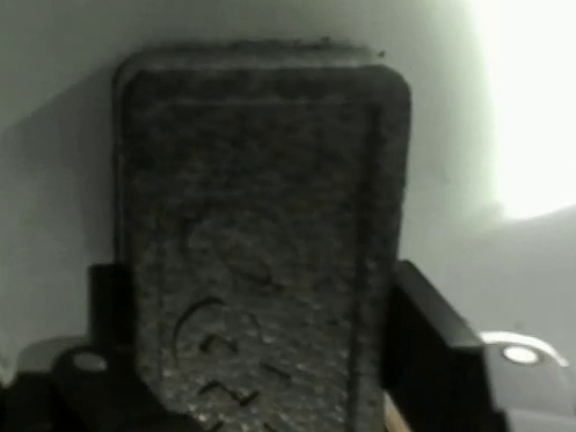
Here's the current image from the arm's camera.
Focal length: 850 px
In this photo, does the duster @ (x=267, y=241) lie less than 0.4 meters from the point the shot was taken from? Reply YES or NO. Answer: YES
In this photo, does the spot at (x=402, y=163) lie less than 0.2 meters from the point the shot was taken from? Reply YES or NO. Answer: YES
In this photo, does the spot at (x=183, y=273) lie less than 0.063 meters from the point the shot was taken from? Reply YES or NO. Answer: NO
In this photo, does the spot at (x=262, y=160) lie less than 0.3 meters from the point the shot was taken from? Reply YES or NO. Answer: YES
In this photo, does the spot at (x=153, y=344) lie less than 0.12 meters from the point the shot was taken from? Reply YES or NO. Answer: NO
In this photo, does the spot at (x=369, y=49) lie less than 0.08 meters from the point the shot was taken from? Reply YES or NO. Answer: NO
